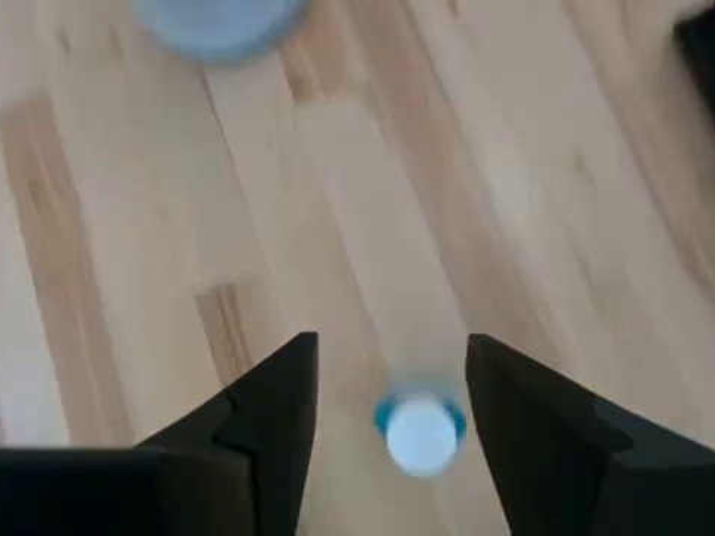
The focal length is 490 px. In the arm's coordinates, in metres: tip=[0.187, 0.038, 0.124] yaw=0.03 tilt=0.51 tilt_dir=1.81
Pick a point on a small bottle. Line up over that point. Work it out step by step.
Small bottle: pixel (417, 414)
Going straight down, the gripper lands at: (400, 344)
Gap right in the picture ≈ 0.006 m
Gap up in the picture ≈ -0.022 m
Picture right, in the arm's axes = (cos(yaw), sin(yaw)) = (cos(0.03), sin(0.03)) = (1.000, 0.030)
Picture up, in the arm's axes = (-sin(yaw), cos(yaw)) = (-0.030, 1.000)
Move = gap right * picture right + gap up * picture up = 0.006 * (1.000, 0.030) + (-0.022) * (-0.030, 1.000) = (0.007, -0.022) m
New position = tip + move = (0.187, 0.038) + (0.007, -0.022) = (0.194, 0.016) m
Length of the move = sqrt(0.007^2 + (-0.022)^2) = 0.023 m
Lined up before the move (within 0.02 m)? 0.023 >= 0.02, so no
